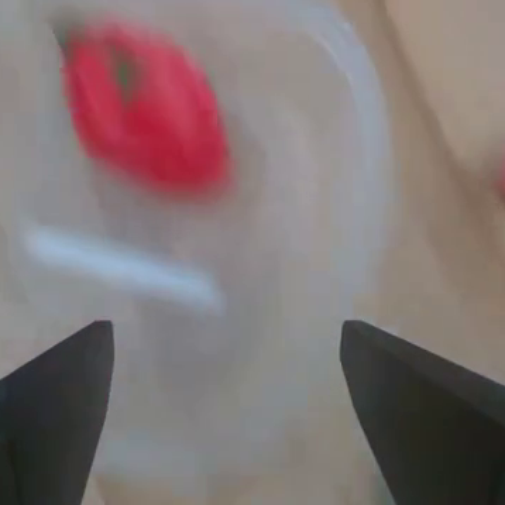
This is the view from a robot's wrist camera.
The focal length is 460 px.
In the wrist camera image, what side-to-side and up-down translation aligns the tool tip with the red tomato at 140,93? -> 2.9 cm to the left, then 5.3 cm up
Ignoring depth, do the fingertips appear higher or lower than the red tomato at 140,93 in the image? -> lower
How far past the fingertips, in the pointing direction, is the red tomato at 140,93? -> 7.4 cm
